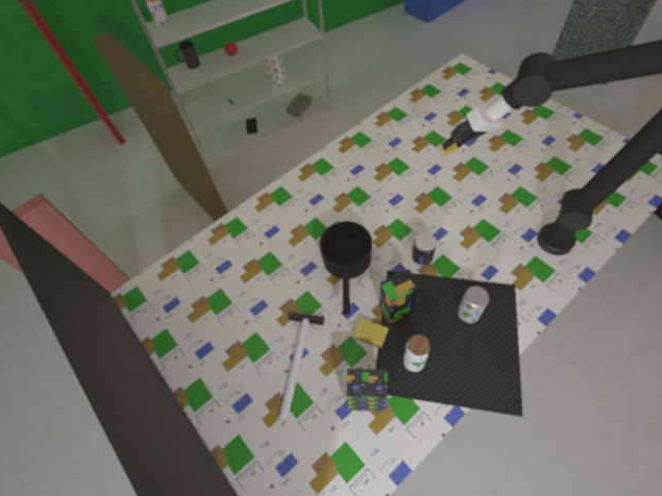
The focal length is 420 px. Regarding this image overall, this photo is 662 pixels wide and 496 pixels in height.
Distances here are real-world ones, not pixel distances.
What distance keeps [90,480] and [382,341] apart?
1381 mm

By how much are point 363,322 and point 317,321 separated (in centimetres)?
14.0

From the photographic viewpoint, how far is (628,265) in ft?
6.50

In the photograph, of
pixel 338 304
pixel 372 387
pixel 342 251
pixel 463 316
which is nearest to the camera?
pixel 372 387

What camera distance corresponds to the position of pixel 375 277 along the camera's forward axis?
53.65 inches

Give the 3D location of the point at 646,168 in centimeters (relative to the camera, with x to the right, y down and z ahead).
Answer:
(114.2, -28.8, 150.7)

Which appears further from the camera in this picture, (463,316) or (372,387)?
(463,316)

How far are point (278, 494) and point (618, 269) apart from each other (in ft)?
6.00

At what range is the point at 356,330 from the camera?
1.24 meters

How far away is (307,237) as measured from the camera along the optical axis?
4.821 feet

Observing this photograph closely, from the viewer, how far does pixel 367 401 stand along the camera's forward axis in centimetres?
104.1

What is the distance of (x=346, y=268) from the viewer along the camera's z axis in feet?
4.20

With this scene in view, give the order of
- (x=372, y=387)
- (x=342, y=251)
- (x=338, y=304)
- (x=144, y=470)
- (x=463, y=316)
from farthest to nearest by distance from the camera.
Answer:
(x=342, y=251) → (x=338, y=304) → (x=463, y=316) → (x=372, y=387) → (x=144, y=470)

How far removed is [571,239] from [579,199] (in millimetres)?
213

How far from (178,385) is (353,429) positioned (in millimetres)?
529

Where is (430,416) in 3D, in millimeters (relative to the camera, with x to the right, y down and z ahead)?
(268, 456, 1128)

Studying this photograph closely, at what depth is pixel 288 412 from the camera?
1.15 m

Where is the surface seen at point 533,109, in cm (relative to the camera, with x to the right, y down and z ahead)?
(83.0, -56.7, 171.0)

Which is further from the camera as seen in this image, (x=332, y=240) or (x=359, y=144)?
(x=359, y=144)

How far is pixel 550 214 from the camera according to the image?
143.7 cm

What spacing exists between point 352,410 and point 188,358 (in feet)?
1.71

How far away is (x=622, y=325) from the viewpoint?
183.2 cm
